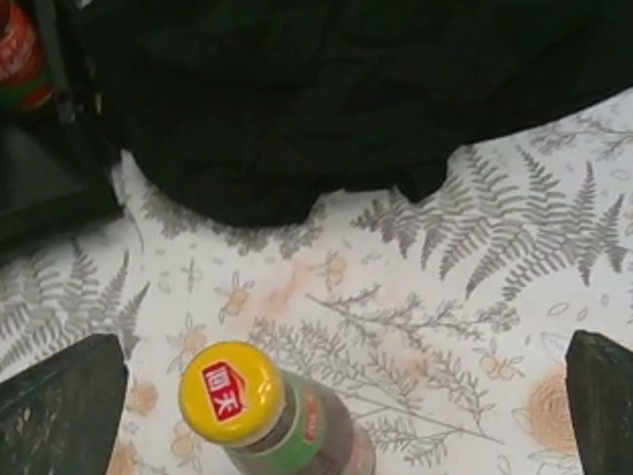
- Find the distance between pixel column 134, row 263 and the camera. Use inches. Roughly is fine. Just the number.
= 19
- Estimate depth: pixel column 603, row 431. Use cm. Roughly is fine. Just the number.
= 12
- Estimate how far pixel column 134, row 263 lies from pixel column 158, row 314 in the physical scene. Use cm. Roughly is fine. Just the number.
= 4
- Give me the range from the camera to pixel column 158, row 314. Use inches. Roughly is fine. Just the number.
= 19
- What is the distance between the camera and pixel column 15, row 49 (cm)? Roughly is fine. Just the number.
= 49
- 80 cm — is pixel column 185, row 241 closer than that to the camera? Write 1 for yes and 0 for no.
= 1
